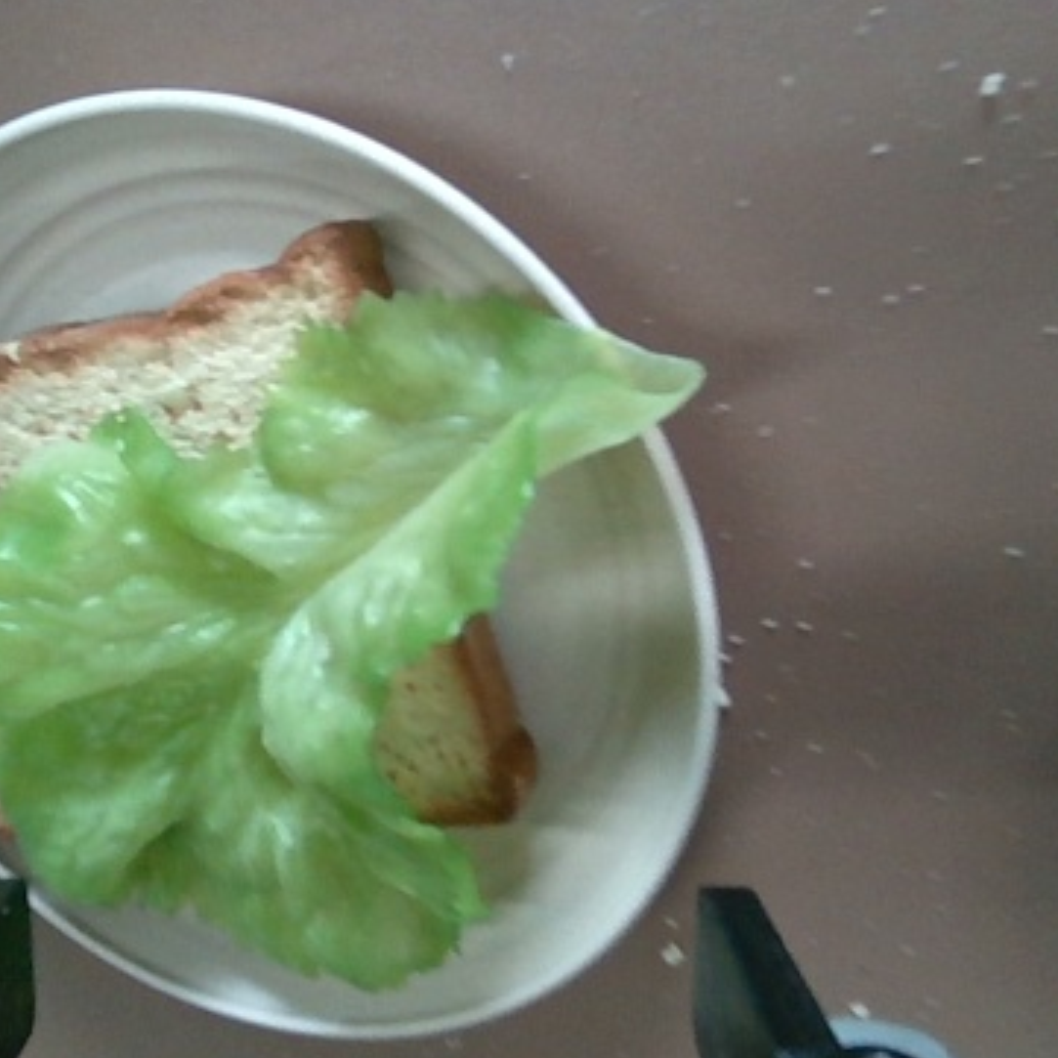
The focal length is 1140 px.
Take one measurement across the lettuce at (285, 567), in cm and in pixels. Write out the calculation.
Real span ≈ 11.9 cm
Opposite edges: (151, 903), (395, 296)
Span in the image = √((395 - 151)² + (903 - 296)²) = 654 px
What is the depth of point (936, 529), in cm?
19.6
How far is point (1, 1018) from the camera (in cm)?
14.0
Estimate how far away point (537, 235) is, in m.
0.204
